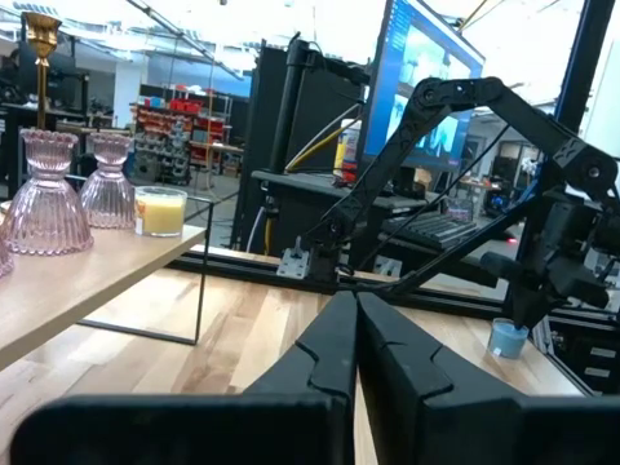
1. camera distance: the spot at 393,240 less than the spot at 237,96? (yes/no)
yes
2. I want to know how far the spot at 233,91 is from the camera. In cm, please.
~404.3 centimeters
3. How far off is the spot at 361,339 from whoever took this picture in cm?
~8.8 centimeters
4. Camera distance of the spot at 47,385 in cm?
~40.0 centimeters
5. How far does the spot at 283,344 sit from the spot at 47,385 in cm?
~25.9 centimeters
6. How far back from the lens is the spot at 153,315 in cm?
~56.2 centimeters
